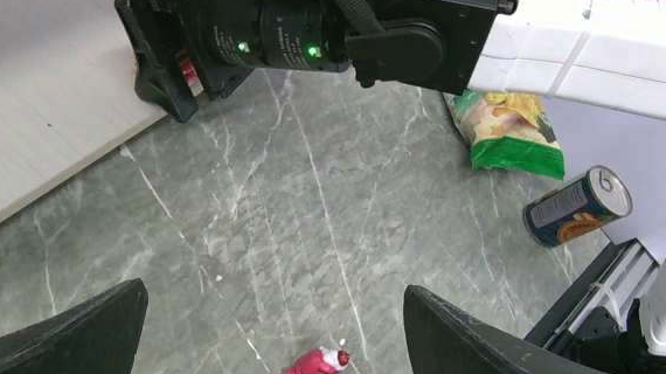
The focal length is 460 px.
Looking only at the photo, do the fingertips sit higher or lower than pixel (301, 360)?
higher
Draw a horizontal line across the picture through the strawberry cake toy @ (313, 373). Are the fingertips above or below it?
above
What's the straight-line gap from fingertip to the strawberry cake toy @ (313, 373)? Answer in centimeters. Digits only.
27.2
